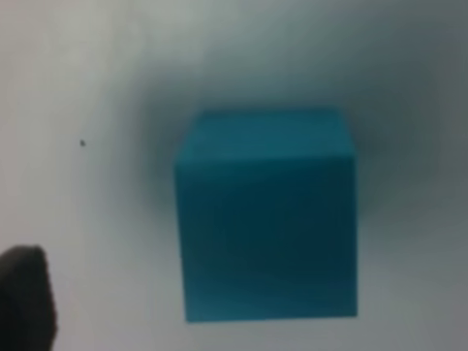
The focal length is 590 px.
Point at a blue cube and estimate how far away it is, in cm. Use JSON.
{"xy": [267, 214], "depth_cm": 12.6}
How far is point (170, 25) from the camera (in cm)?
14.5
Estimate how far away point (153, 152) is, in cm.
15.3
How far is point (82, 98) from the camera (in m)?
0.15
